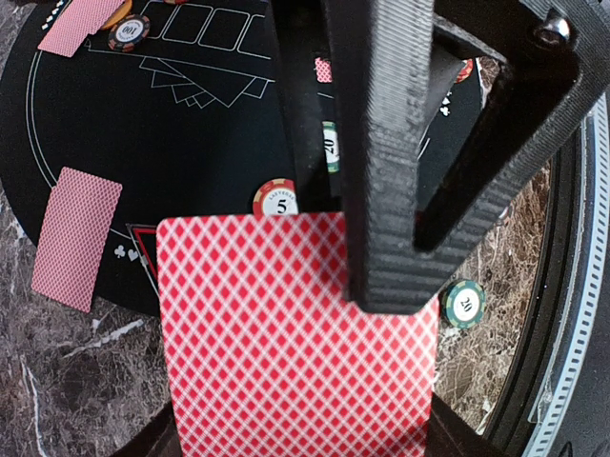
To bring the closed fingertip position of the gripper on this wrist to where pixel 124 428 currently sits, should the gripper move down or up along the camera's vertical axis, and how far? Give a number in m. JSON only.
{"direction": "down", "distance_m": 0.108}

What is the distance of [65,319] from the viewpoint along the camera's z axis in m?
0.21

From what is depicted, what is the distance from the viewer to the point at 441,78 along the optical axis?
0.314 feet

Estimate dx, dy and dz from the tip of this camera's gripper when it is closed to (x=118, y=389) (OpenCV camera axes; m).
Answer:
(-0.142, 0.072, 0.117)

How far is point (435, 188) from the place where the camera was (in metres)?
0.25

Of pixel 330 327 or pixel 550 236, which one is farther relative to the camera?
pixel 550 236

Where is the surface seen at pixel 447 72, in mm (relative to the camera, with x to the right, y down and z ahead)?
(52, -54, 95)

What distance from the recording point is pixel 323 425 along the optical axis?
0.07 metres

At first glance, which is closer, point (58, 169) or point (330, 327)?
point (330, 327)

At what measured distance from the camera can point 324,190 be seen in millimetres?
95

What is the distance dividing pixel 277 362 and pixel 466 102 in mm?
292

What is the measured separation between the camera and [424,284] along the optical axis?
0.198 ft

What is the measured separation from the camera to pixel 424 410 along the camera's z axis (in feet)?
0.23

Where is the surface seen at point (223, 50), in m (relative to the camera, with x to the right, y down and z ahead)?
(-0.061, -0.149, 0.240)

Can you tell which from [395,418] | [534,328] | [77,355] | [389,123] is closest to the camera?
[389,123]

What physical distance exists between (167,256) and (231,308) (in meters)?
0.02

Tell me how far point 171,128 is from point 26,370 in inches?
9.78

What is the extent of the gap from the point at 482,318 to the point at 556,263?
112mm

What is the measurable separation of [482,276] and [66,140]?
372 mm

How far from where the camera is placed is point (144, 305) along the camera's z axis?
216 mm

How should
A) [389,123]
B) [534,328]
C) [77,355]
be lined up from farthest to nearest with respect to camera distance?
[534,328]
[77,355]
[389,123]

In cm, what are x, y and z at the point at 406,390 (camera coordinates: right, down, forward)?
(2.6, 3.8, 6.8)

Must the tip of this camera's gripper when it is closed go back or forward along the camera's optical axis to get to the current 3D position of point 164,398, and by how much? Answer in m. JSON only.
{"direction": "forward", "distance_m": 0.121}

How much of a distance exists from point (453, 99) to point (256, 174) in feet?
0.62

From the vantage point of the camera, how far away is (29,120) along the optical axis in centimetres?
21.6

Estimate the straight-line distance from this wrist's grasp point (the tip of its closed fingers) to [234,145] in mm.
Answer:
189

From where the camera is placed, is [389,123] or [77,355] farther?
[77,355]
